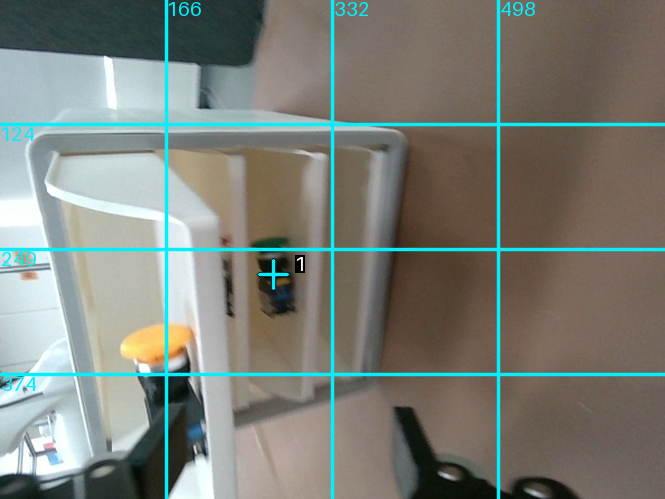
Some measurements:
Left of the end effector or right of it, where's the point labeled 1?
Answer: Left, no doubt.
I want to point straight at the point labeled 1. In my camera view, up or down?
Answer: I'd say up.
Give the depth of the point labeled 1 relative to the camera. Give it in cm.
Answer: Approximately 44.3 cm.
